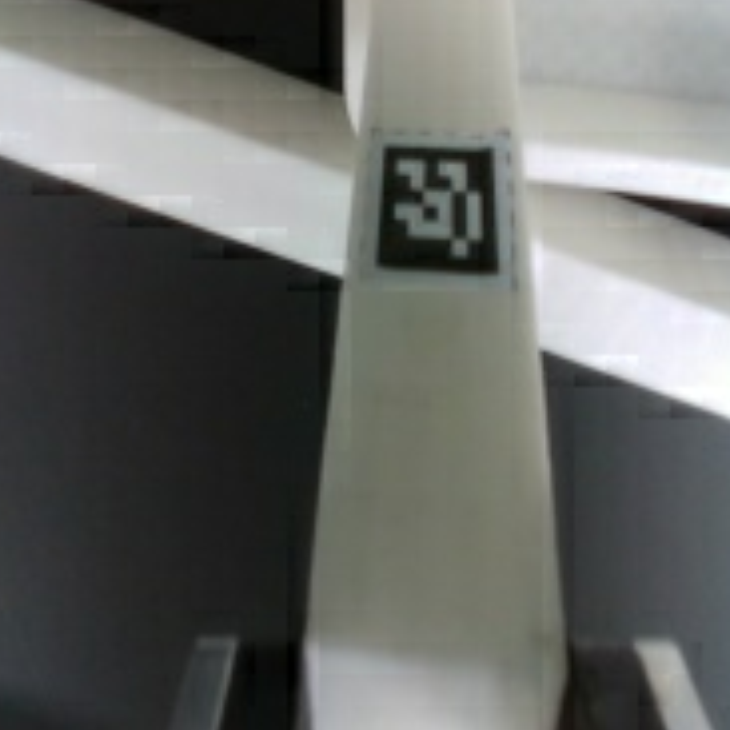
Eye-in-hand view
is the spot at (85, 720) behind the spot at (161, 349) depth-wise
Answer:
Yep
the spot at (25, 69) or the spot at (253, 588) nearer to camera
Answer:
The spot at (25, 69)
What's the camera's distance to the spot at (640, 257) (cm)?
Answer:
About 19.0 cm
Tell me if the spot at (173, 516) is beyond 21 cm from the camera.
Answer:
Yep
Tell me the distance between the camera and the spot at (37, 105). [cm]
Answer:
About 19.2 cm
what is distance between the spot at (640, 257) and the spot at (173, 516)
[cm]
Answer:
About 20.5 cm
